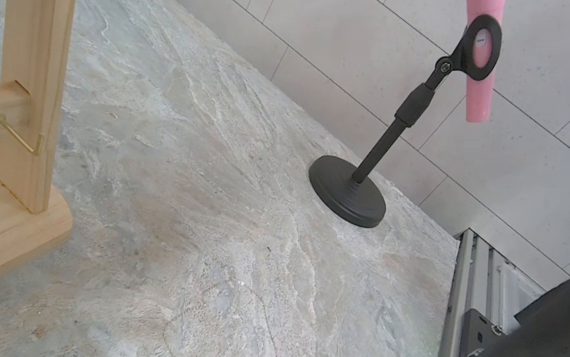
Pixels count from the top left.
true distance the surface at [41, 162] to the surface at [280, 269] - 21.5 cm
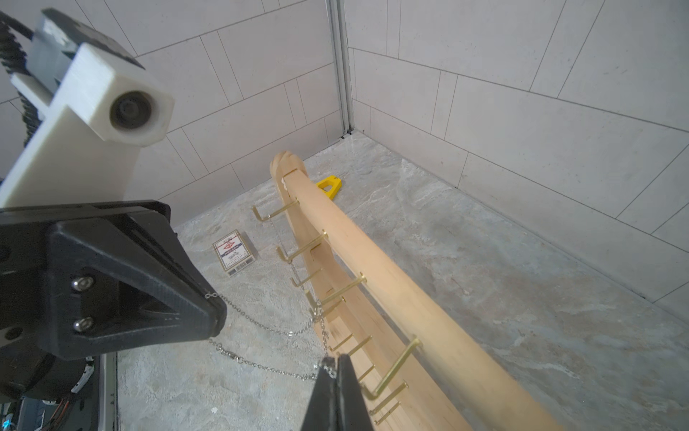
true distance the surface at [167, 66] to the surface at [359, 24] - 43.5 cm
